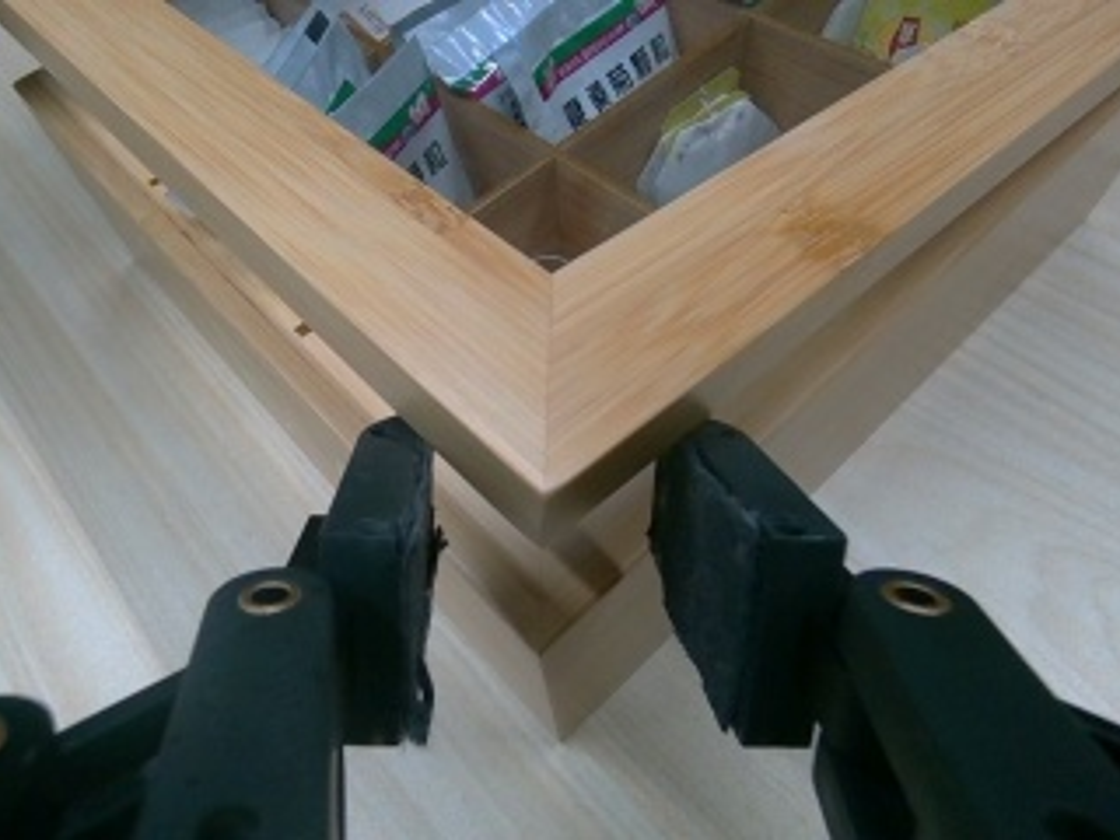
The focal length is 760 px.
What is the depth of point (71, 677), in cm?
20.0
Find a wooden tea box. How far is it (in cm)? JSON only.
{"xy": [761, 306], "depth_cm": 8.8}
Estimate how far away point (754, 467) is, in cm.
8.2
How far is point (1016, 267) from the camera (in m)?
0.201
